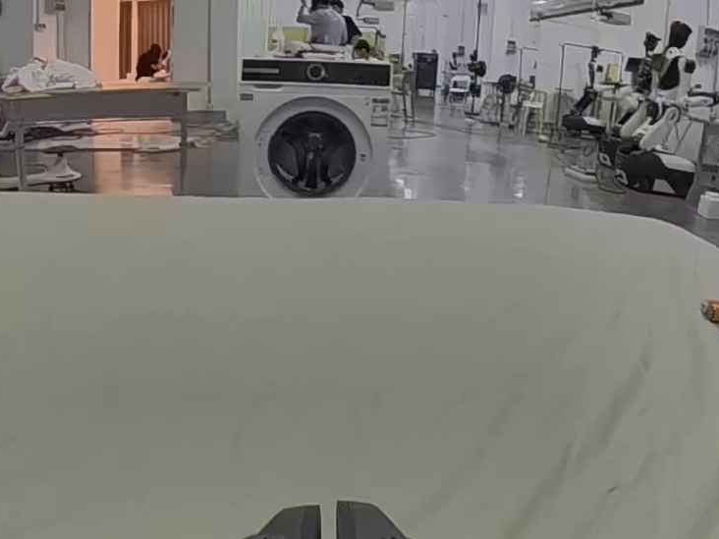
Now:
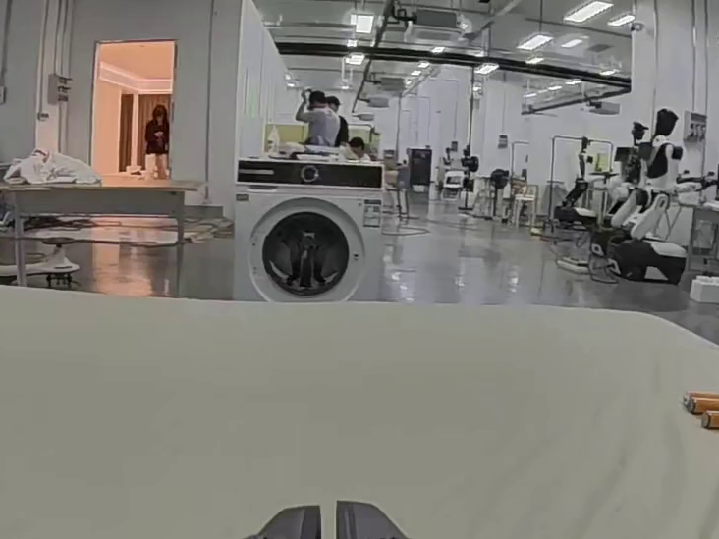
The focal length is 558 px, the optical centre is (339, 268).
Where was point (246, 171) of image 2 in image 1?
[250, 70]
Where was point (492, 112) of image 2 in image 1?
[501, 17]
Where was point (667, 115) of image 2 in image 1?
[680, 27]
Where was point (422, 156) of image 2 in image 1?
[428, 60]
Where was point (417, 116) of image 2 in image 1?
[423, 19]
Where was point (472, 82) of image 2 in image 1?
out of view
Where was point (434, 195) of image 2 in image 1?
[440, 100]
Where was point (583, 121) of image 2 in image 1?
[594, 30]
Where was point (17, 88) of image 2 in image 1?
[12, 0]
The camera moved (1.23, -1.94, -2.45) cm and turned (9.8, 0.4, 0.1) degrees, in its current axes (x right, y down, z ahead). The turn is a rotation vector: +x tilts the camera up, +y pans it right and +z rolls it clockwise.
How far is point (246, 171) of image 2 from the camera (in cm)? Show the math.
In image 1: (250, 70)
Lens distortion: too large to triangulate
Depth ≈ 216.4 cm
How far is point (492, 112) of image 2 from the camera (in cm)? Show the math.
In image 1: (501, 17)
Lens distortion: too large to triangulate
Depth ≈ 775.8 cm
